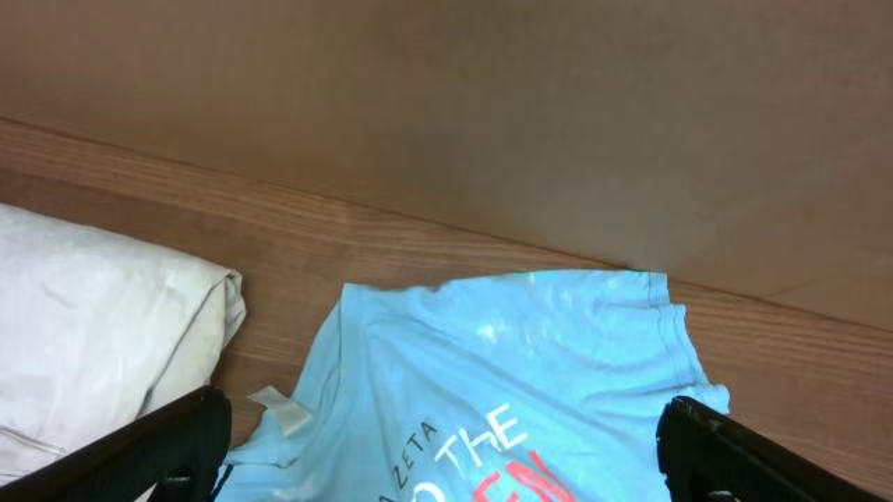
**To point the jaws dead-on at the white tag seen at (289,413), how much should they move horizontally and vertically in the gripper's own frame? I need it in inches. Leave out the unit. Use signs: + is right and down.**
[-5.1, 8.3]

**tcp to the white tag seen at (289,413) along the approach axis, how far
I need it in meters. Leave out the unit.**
0.205

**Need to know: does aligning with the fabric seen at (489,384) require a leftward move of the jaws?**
Nope

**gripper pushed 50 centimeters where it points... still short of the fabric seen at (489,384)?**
Nope

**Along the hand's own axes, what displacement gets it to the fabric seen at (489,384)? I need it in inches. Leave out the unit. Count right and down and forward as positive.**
[1.4, 8.4, 9.5]

